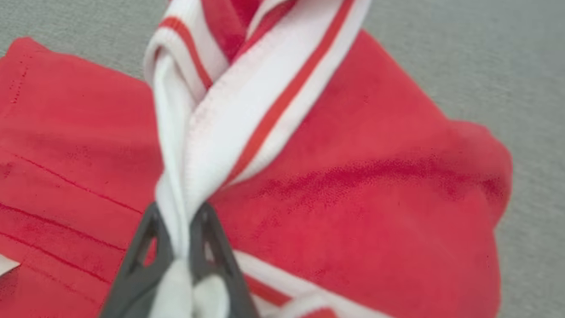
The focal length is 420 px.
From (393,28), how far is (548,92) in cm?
8.9

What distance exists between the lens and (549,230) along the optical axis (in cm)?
21.8

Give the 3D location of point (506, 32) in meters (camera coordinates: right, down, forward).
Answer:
(0.130, -0.074, 0.286)

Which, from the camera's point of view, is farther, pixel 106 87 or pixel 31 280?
pixel 106 87

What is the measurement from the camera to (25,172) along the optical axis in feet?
0.570

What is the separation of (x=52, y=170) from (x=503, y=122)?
0.230 meters

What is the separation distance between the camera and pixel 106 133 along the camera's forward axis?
0.187 meters

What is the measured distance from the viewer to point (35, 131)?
183mm

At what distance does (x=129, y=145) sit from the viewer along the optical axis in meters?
0.183

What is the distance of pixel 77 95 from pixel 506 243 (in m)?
0.219

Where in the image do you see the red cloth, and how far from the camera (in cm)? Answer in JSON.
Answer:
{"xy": [49, 186], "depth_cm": 17.4}

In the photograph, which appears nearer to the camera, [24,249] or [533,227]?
[24,249]

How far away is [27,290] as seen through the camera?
0.527 feet

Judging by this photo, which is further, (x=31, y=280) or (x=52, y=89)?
(x=52, y=89)

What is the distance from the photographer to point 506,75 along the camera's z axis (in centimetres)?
26.5

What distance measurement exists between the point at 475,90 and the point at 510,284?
0.106m

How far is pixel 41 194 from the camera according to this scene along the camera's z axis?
173 mm

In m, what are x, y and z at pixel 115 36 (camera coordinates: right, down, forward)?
(-0.101, -0.077, 0.246)
